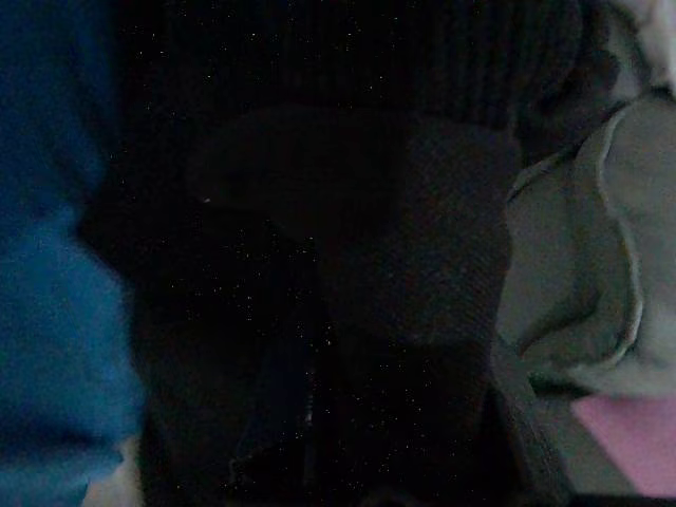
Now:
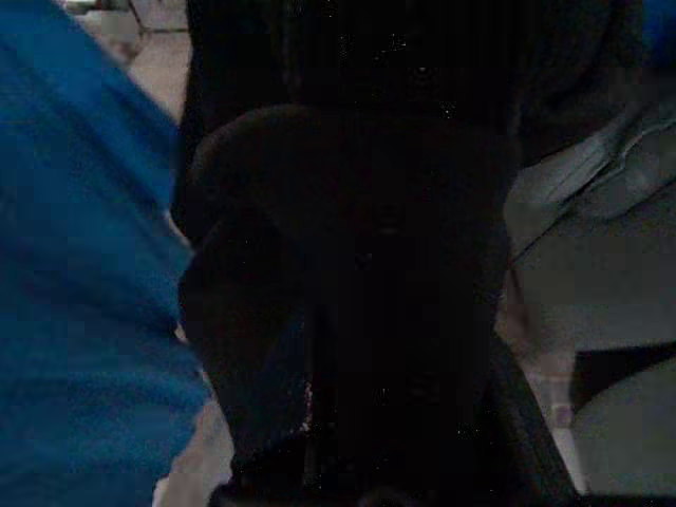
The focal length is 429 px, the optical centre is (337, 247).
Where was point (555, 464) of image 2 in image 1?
on the gripper
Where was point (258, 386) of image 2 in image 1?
on the gripper
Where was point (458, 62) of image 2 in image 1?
on the gripper
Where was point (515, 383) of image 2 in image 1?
on the gripper
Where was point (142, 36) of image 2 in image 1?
out of view
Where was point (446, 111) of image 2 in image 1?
on the gripper
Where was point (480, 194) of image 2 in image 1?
on the gripper
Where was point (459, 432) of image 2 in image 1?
on the gripper
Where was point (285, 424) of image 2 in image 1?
on the gripper
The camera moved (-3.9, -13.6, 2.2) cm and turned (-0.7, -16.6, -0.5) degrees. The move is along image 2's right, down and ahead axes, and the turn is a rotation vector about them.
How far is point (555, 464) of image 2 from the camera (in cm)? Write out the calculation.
Match in image 1: it moves with the camera, so can't triangulate
Estimated depth: about 6.0 cm
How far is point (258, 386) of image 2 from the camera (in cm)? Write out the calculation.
Match in image 1: it moves with the camera, so can't triangulate
Estimated depth: about 6.9 cm
